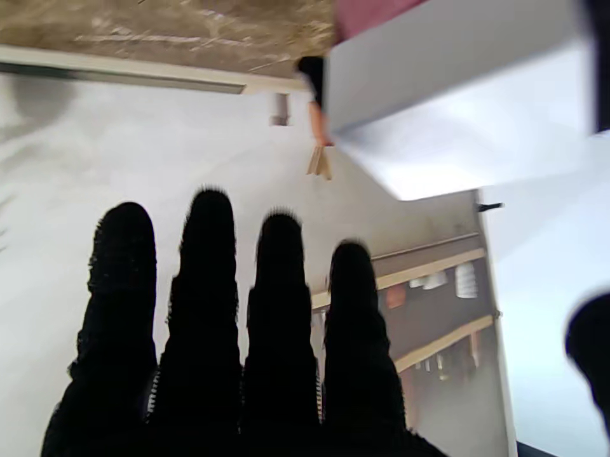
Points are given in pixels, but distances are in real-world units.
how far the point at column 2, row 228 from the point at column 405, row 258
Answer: Close to 81.7 cm.
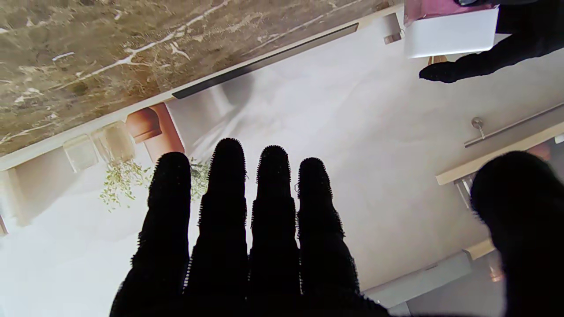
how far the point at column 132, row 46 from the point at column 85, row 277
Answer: Close to 60.2 cm.
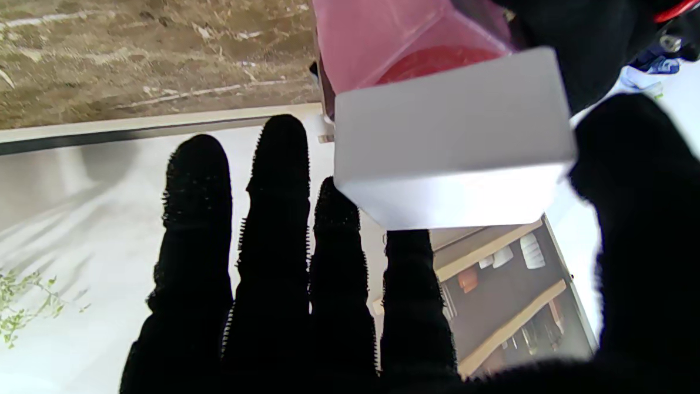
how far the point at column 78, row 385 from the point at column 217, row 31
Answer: Close to 52.0 cm.
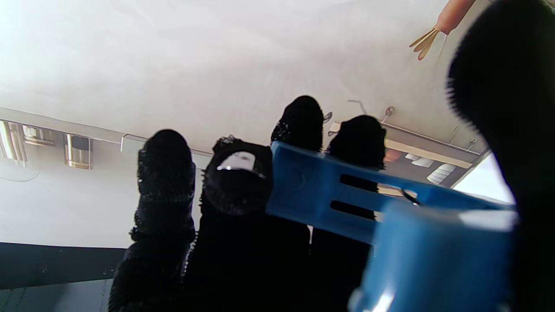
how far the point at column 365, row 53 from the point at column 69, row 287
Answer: Close to 273.0 cm.
